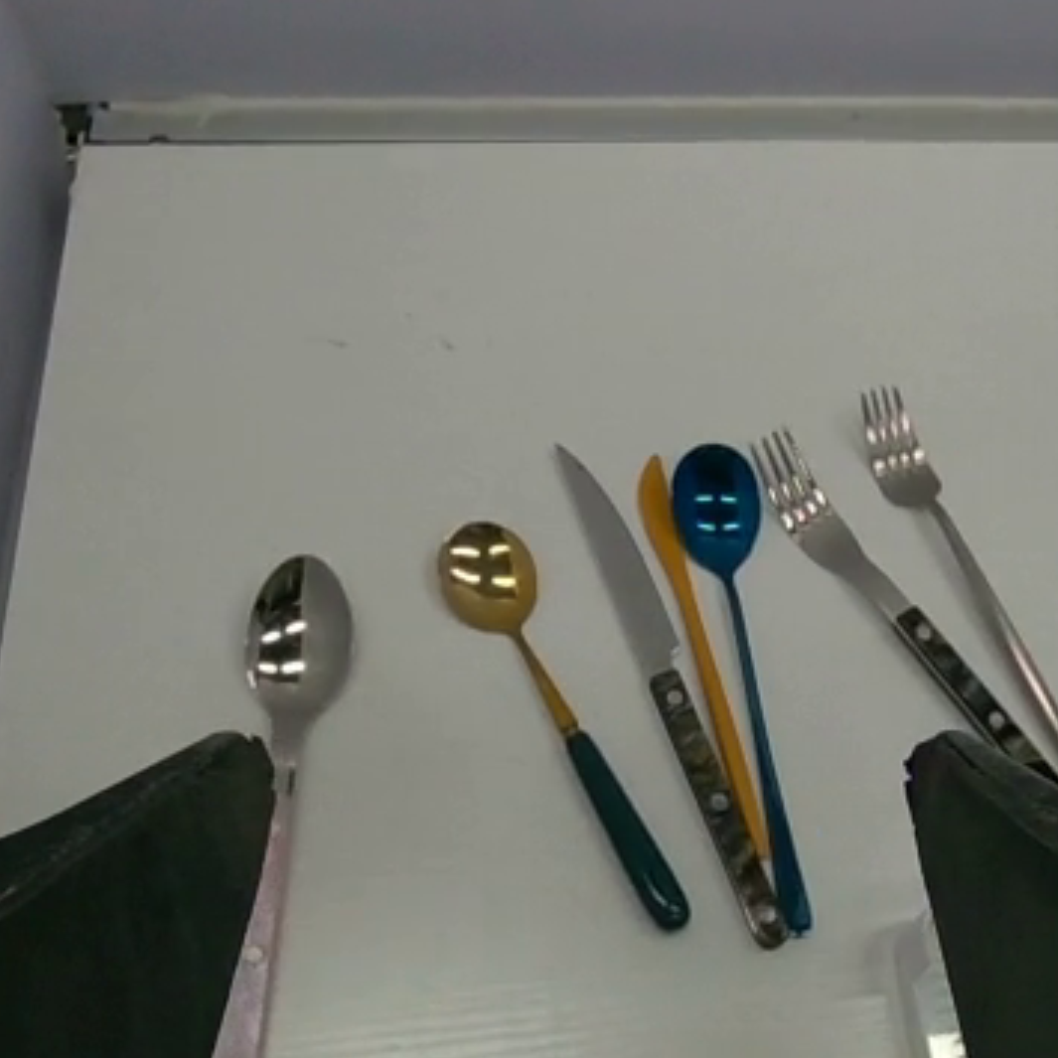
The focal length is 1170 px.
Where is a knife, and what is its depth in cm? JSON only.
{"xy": [615, 552], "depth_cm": 50.3}
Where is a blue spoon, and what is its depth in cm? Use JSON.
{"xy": [716, 487], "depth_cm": 49.7}
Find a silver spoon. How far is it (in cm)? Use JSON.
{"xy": [299, 621], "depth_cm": 45.0}
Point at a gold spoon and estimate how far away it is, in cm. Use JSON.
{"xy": [490, 582], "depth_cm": 47.2}
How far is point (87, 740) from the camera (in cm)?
44.6
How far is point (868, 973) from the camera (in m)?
0.430
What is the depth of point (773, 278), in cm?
58.3
